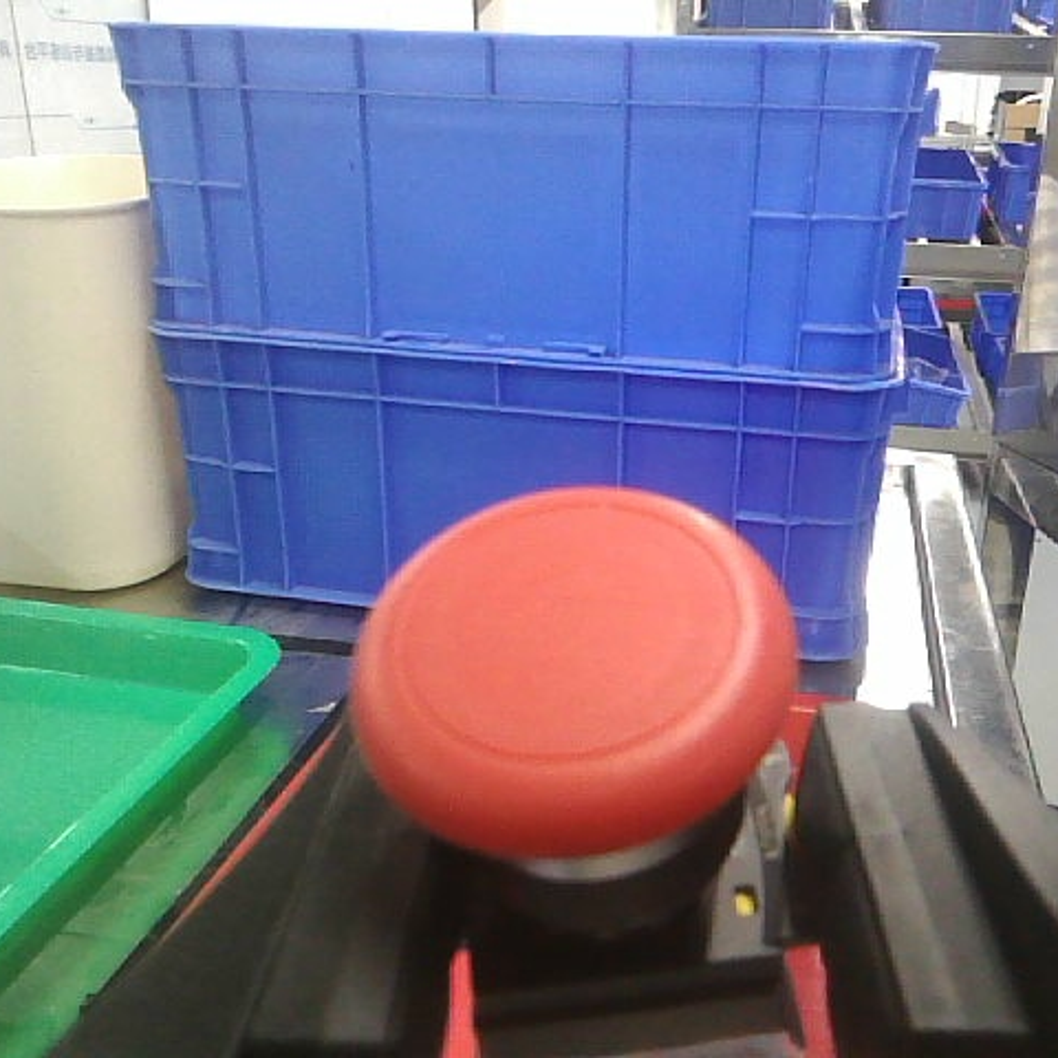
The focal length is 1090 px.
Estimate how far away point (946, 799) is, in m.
0.095
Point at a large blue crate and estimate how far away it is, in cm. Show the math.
Position in the image: (653, 199)
Opposite edges: (150, 187), (906, 209)
Apparent size = sqrt((906 - 150)**2 + (209 - 187)**2) = 756 px
True size ~ 39.5 cm
Distance from the camera = focal length * true size / apparent size = 1090 * 39.5 / 756 = 57.0 cm
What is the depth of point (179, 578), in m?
0.687
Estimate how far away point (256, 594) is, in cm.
66.6
